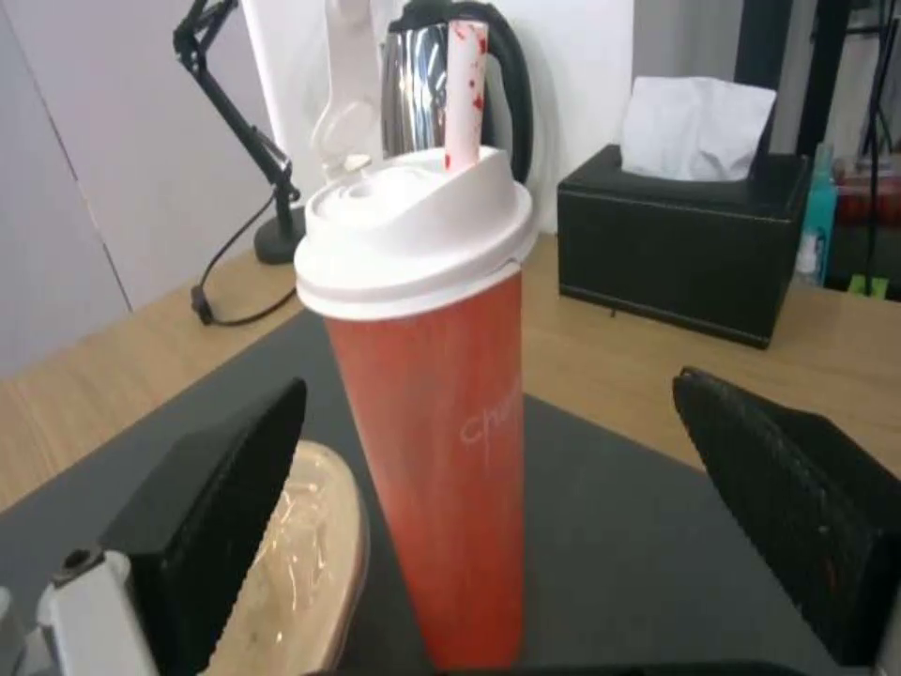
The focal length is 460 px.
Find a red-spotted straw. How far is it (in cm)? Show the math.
Location: (465, 90)
Endpoints: (446, 95), (483, 97)
Span in pixels = sqrt((483 - 446)**2 + (97 - 95)**2) = 37 px
True span ~ 1.1 cm
Depth = focal length * true span / span in pixels = 460 * 1.1 / 37 = 13.7 cm
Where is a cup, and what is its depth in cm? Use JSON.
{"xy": [440, 451], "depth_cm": 16.4}
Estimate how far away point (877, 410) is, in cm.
33.3
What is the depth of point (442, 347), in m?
0.144
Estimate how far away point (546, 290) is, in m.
0.522
